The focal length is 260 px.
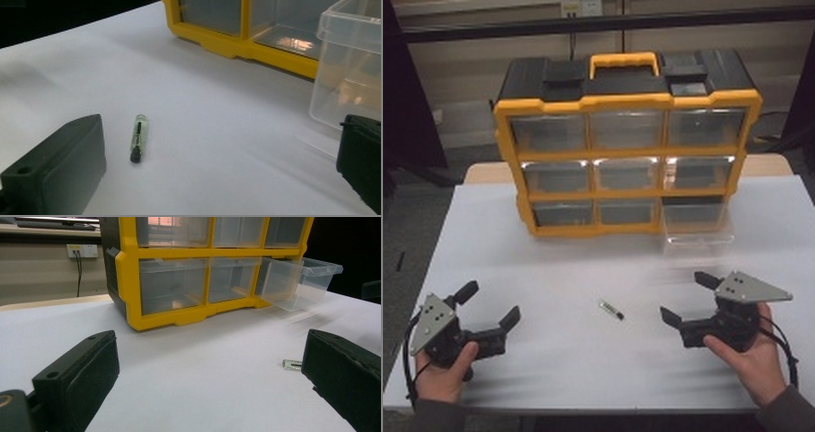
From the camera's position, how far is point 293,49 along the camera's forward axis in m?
0.27

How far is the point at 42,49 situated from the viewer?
40.7cm

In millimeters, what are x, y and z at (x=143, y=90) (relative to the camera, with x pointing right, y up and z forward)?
(-52, 18, 283)

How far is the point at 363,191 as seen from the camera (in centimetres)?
8.0

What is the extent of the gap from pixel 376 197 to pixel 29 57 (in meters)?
0.45

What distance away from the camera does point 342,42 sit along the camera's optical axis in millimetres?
136

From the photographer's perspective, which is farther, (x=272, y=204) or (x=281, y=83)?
(x=281, y=83)

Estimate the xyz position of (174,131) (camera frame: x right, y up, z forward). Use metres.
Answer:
(-0.014, -0.022, 0.225)

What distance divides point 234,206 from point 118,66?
0.800 feet

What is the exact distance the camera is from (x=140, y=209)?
0.550 ft

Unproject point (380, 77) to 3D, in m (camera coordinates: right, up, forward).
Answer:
(0.105, 0.017, 0.137)

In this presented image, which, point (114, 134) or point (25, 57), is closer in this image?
point (114, 134)

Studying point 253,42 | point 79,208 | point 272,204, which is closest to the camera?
point 79,208

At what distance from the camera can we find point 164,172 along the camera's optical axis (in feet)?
0.62

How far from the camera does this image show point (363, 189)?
0.08 metres

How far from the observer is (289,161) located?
0.19 meters

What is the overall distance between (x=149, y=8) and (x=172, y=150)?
0.42 metres

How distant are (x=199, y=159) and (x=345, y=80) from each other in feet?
0.37

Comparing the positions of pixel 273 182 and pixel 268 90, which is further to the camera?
pixel 268 90

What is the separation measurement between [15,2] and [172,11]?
7.57 inches

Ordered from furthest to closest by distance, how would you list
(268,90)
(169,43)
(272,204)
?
(169,43) → (268,90) → (272,204)

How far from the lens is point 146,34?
420 mm

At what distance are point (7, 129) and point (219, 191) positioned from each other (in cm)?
21.4
